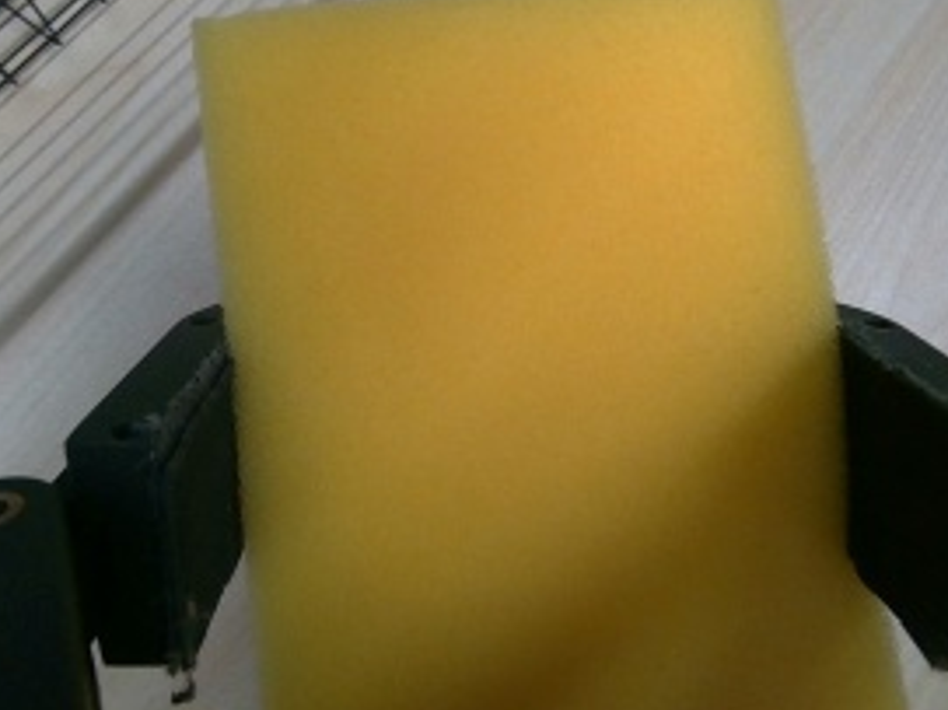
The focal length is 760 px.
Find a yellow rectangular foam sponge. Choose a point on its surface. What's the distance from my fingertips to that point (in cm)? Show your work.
Where the fingertips would meet: pixel (526, 344), depth ≈ 11.4 cm
Yellow rectangular foam sponge: pixel (515, 348), depth ≈ 7.4 cm
Forward = object depth − fingertip depth = 7.4 − 11.4 = -4.0 cm
Right of the fingertips ≈ -0.4 cm
Down from the fingertips ≈ -0.2 cm
Straight-line distance = √(forward² + right² + down²) = √((-4.0)² + (-0.4)² + (-0.2)²) = 4.0 cm
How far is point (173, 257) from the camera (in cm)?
15.8
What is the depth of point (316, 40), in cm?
7.4
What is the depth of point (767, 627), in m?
0.078
